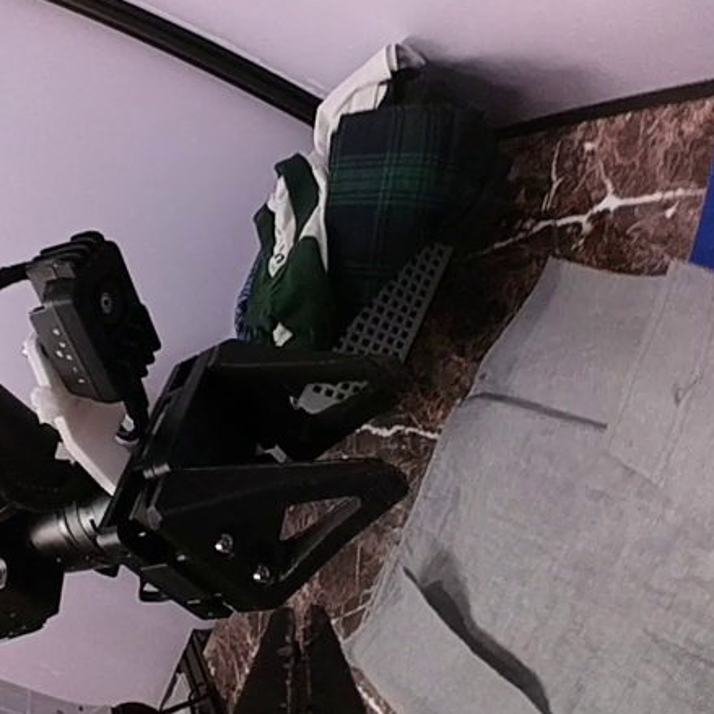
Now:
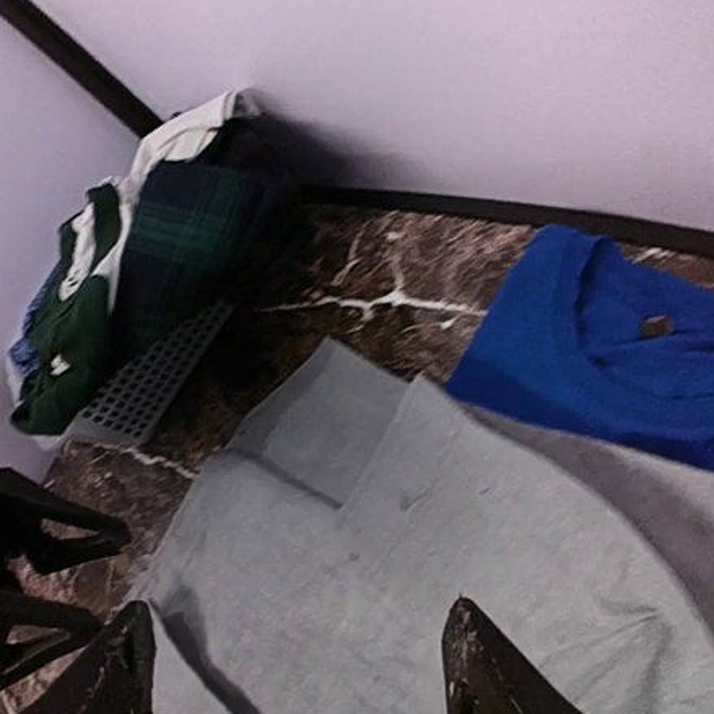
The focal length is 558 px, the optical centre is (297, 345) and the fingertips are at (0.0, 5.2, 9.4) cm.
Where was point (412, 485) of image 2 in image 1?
[681, 374]
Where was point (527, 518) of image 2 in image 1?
out of view
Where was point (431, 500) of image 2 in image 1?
[706, 383]
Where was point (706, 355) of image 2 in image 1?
out of view
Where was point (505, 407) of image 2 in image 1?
out of view
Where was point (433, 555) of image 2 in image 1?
out of view
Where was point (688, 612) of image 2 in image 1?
out of view
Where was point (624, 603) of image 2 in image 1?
out of view
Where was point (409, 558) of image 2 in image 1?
[690, 458]
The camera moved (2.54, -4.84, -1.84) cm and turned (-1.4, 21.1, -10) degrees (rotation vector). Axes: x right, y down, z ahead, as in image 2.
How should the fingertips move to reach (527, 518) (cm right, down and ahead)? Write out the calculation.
In image 1: out of view, so can't triangulate
Depth by eye ~ 25.8 cm
Right of the camera ~ 11.7 cm
Down from the camera ~ 8.7 cm
From the fingertips = (right, down, depth) - fingertips = (11.7, 8.7, 25.8) - (0.0, 5.2, 9.4) = (11.7, 3.5, 16.4) cm
Between the fingers? no
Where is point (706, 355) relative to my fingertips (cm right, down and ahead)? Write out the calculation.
In image 1: out of view, so can't triangulate
Depth by eye ~ 23.9 cm
Right of the camera ~ 21.5 cm
Down from the camera ~ 0.5 cm
From the fingertips = (right, down, depth) - fingertips = (21.5, 0.5, 23.9) - (0.0, 5.2, 9.4) = (21.5, -4.7, 14.5) cm
Between the fingers? no
